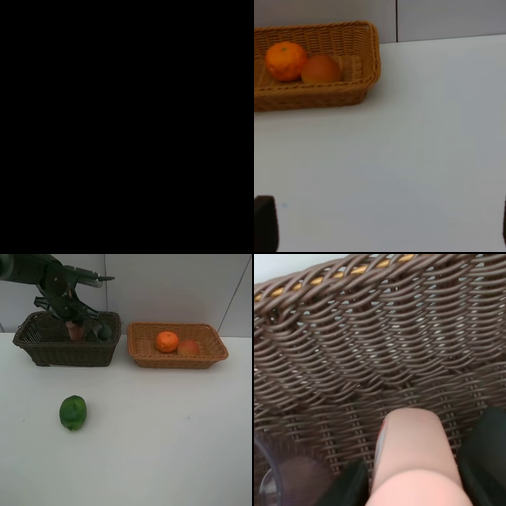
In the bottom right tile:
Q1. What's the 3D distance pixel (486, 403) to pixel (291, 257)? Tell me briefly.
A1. A straight line from pixel (486, 403) to pixel (291, 257) would be 20.5 cm long.

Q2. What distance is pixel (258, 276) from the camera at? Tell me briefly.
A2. From the viewpoint of this photo, pixel (258, 276) is 31.6 cm away.

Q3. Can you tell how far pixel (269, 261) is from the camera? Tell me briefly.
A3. Along the camera's viewing axis, pixel (269, 261) is 31.5 cm out.

